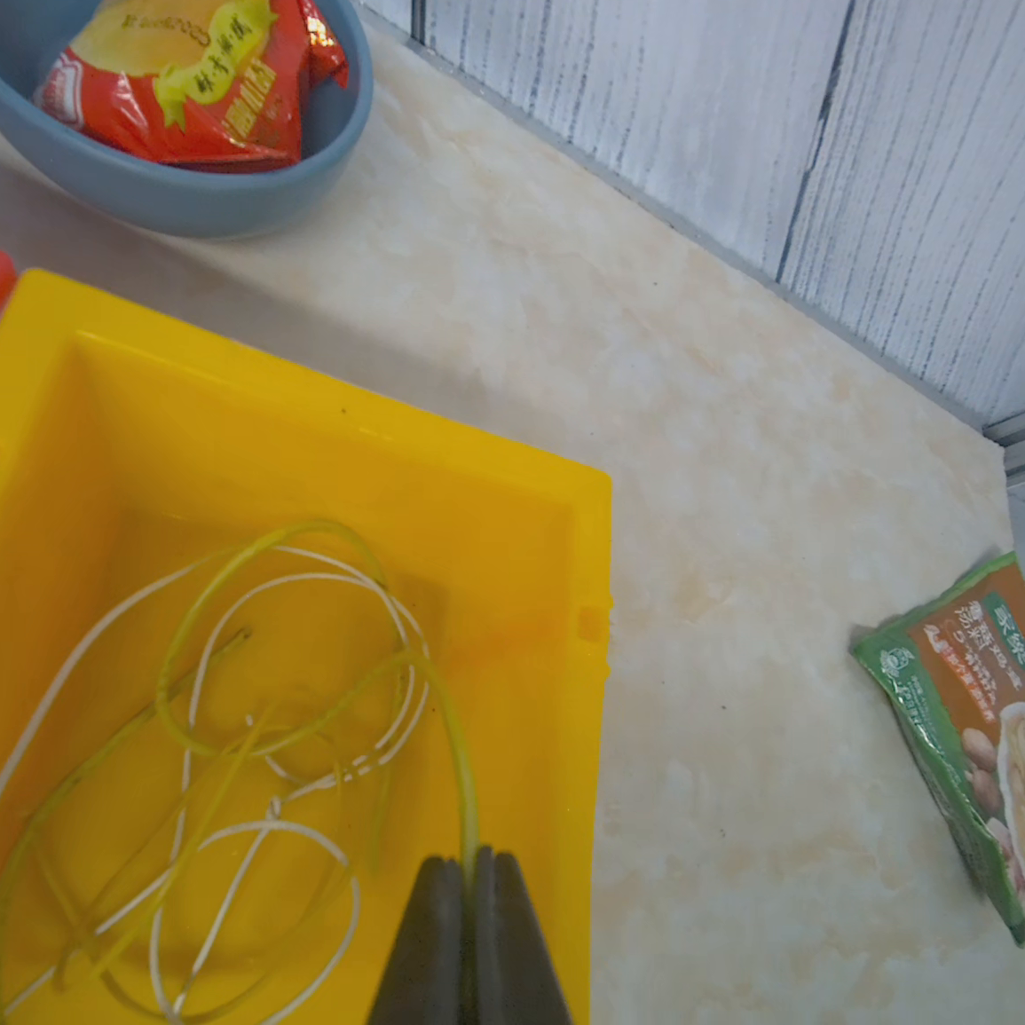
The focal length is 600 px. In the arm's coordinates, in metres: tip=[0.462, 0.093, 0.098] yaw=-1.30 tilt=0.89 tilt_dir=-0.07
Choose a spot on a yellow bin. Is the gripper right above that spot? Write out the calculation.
Yellow bin: pixel (139, 442)
Going straight down, the gripper lands at: (364, 826)
Offset right in the picture ≈ -0.063 m
Offset up in the picture ≈ 0.073 m
Picture right, in the arm's axes = (cos(yaw), sin(yaw)) = (cos(-1.30), sin(-1.30)) = (0.267, -0.964)
Picture up, in the arm's axes = (-sin(yaw), cos(yaw)) = (0.964, 0.267)
Move = offset right · picture right + offset up · picture up = -0.063 · (0.267, -0.964) + 0.073 · (0.964, 0.267) = (0.054, 0.080) m
Goal = tip + move = (0.462, 0.093) + (0.054, 0.080) = (0.516, 0.173) m
Length of the move = √(0.054² + 0.080²) = 0.097 m
Lined up (within 0.02 m)? 0.097 ≥ 0.02, so no
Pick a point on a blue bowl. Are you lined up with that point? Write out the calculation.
Blue bowl: pixel (10, 10)
Going straight down, the gripper lands at: (364, 826)
Offset right in the picture ≈ -0.120 m
Offset up in the picture ≈ 0.202 m
Picture right, in the arm's axes = (cos(yaw), sin(yaw)) = (cos(-1.30), sin(-1.30)) = (0.267, -0.964)
Picture up, in the arm's axes = (-sin(yaw), cos(yaw)) = (0.964, 0.267)
Move = offset right · picture right + offset up · picture up = -0.120 · (0.267, -0.964) + 0.202 · (0.964, 0.267) = (0.163, 0.170) m
Goal = tip + move = (0.462, 0.093) + (0.163, 0.170) = (0.625, 0.263) m
Length of the move = √(0.163² + 0.170²) = 0.236 m
Lined up (within 0.02 m)? 0.236 ≥ 0.02, so no
